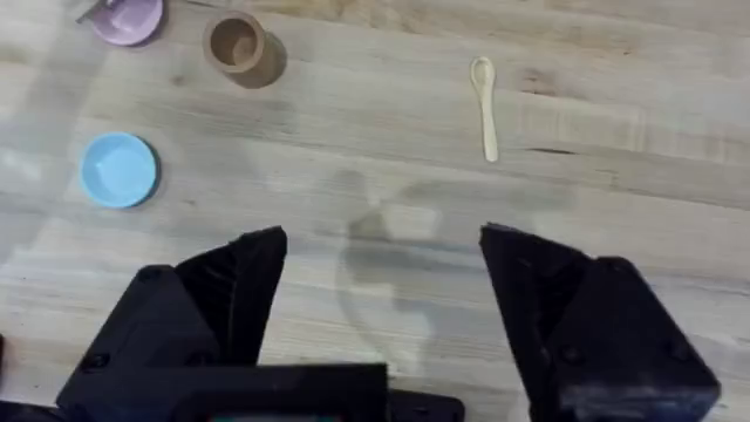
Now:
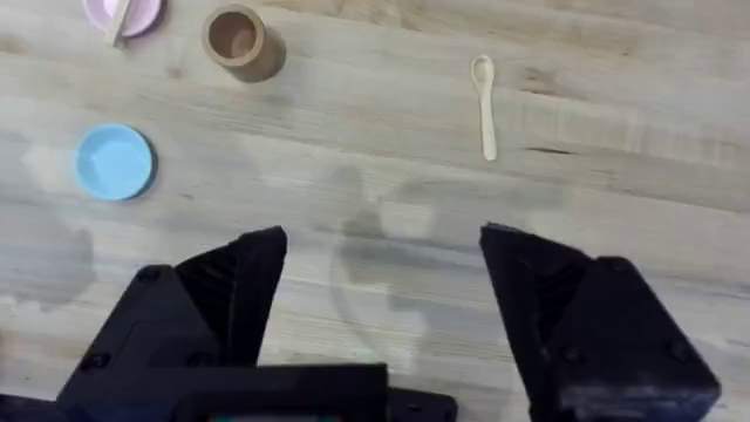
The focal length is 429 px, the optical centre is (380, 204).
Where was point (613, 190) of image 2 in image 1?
[616, 189]
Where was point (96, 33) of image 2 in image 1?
[99, 42]
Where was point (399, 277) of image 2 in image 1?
[403, 279]
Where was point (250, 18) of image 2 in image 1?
[250, 24]
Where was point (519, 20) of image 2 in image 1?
[519, 21]
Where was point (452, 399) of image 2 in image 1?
[459, 401]
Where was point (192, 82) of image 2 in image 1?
[195, 89]
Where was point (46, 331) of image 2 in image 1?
[54, 338]
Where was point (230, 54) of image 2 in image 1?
[231, 61]
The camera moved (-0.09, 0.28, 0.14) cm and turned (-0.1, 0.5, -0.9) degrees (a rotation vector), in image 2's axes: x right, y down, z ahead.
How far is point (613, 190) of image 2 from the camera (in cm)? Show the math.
Match in image 1: (616, 189)
Lens distortion: small
With the camera's turn undone = (616, 189) rotated by (0.1, -0.5, 0.9) degrees = (611, 192)
Shift in x = 611 - 613 = -2 px, too small to triangulate
Depth by eye ≈ 46.4 cm
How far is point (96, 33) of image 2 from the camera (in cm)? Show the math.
Match in image 1: (99, 42)
Lens distortion: small
With the camera's turn undone = (99, 42) rotated by (0.1, -0.5, 0.9) degrees = (96, 36)
Shift in y = 36 - 33 = 3 px, too small to triangulate
Depth by eye ≈ 44.7 cm
